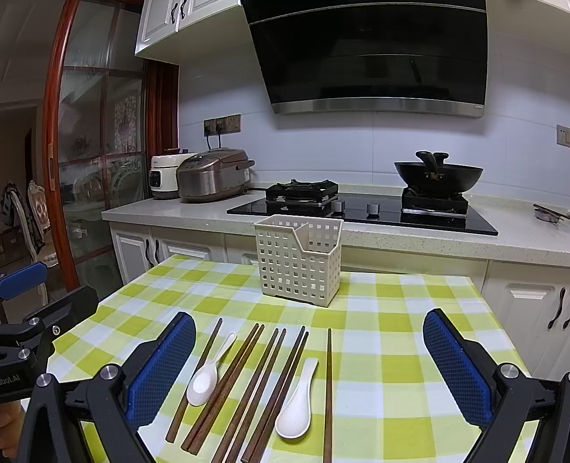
Input: Taking depth into account, what's the distance between the surface at (268, 9) and the white basket at (298, 262)? [centimeters] Reply in plain English.
Output: The segment joining the surface at (268, 9) and the white basket at (298, 262) has a length of 97.1cm.
Input: Is the separation between the white basket at (298, 262) and the camera under 110cm? Write 1 for yes and 0 for no.
Output: 1
Input: Can you tell how far the surface at (87, 226) is from the camera? [centimeters] Reply in plain English.
Output: The surface at (87, 226) sits 121.5cm from the camera.
Input: distance from camera to the surface at (464, 186)? [centimeters] Reply in plain English.
Output: The distance from the camera to the surface at (464, 186) is 67.5cm.
